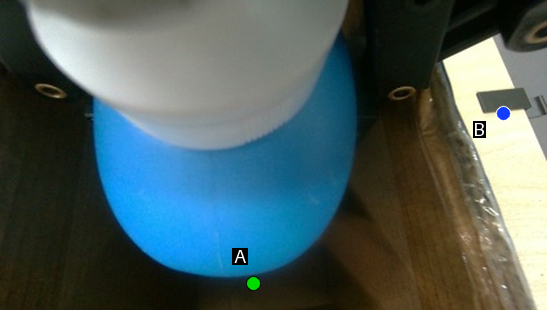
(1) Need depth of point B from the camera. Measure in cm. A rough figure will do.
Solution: That's 24 centimeters.
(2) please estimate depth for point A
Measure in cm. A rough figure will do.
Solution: Point A sits about 20 centimeters away.
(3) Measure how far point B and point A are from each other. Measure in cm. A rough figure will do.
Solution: My estimate is 25 centimeters.
